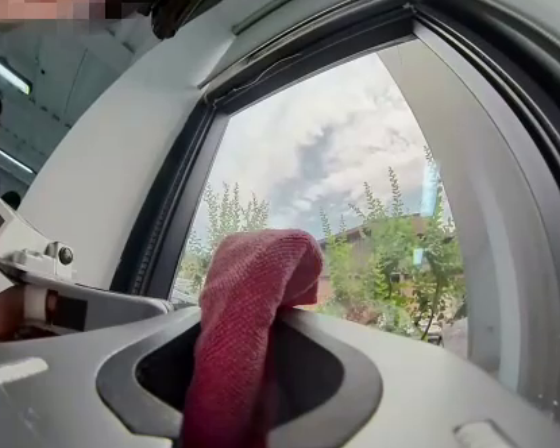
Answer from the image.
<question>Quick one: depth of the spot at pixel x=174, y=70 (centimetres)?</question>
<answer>52.3 cm</answer>
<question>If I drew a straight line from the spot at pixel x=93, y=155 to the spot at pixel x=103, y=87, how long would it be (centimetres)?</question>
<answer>216.3 cm</answer>
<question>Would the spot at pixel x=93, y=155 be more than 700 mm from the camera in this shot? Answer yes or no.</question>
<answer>no</answer>
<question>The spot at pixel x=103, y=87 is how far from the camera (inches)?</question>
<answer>54.0 in</answer>
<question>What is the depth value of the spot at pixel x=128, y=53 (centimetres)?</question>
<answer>110.0 cm</answer>
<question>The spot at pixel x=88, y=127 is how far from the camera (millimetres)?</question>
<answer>305 mm</answer>
